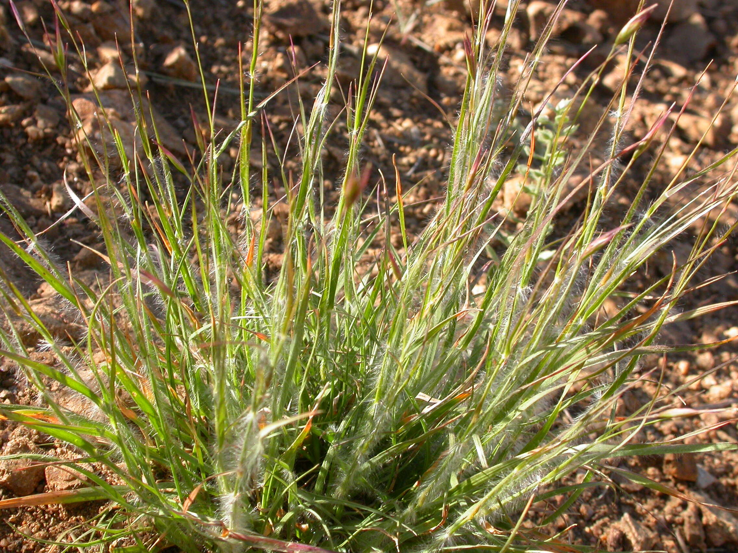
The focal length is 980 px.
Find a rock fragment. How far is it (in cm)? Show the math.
Location: (399, 68)
Edges: (370, 44), (427, 91)
Span in the image = sqrt((427 - 370)^2 + (91 - 44)^2) = 74 px
Real span: about 4.5 cm
Depth = focal length * real span / span in the image = 980 * 4.5 / 74 = 59.6 cm
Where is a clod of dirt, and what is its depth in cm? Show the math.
Location: (119, 123)
Edges: (71, 104), (181, 139)
Span in the image = sqrt((181 - 71)^2 + (139 - 104)^2) = 115 px
Real span: about 6.0 cm
Depth = focal length * real span / span in the image = 980 * 6.0 / 115 = 51.1 cm
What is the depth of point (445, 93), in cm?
60.1
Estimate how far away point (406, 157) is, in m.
0.564
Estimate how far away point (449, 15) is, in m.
0.634
